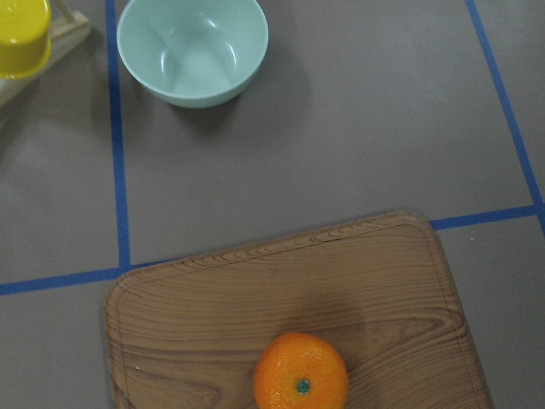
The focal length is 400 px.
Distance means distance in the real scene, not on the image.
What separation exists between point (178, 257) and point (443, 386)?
25.5cm

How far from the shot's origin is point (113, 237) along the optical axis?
362mm

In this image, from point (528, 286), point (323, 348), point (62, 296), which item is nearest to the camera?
point (323, 348)

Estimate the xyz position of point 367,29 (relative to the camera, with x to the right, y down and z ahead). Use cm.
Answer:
(10.6, -20.0, 44.5)

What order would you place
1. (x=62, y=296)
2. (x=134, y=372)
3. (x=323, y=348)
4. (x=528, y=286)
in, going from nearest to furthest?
(x=323, y=348)
(x=134, y=372)
(x=62, y=296)
(x=528, y=286)

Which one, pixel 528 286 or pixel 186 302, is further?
pixel 528 286

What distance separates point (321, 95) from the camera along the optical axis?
41.8 centimetres

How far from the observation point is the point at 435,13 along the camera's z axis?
1.498 feet

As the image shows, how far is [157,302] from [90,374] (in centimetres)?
8.0

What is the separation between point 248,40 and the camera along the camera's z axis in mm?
383

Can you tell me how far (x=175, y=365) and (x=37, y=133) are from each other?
25.7 cm

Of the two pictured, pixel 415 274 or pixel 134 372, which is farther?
pixel 415 274

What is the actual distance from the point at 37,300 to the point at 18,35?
21.7 cm

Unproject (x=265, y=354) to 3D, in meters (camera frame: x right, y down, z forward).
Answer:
(-0.006, 0.113, 0.304)

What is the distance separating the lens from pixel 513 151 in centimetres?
41.2

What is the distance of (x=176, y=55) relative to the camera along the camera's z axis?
1.302 feet

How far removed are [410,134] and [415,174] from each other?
0.044 metres

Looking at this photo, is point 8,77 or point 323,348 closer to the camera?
point 323,348

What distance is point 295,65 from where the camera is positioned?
427mm

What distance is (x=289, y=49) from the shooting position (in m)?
0.432

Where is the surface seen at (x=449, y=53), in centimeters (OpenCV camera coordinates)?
(19.7, -17.2, 44.2)

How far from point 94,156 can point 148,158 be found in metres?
0.052

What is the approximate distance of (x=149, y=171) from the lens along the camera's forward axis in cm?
38.1
